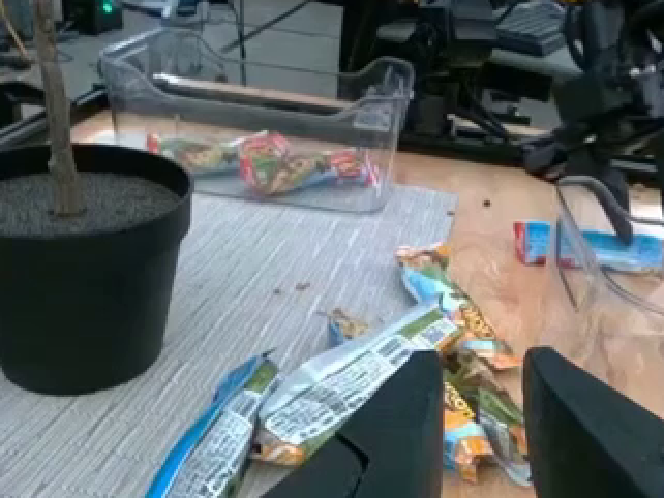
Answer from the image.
With respect to the gripper tips, the lateral displacement of the black pot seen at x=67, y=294 is 167 mm left.
The along-axis distance from the fingertips to the black pot works out to 177 mm.
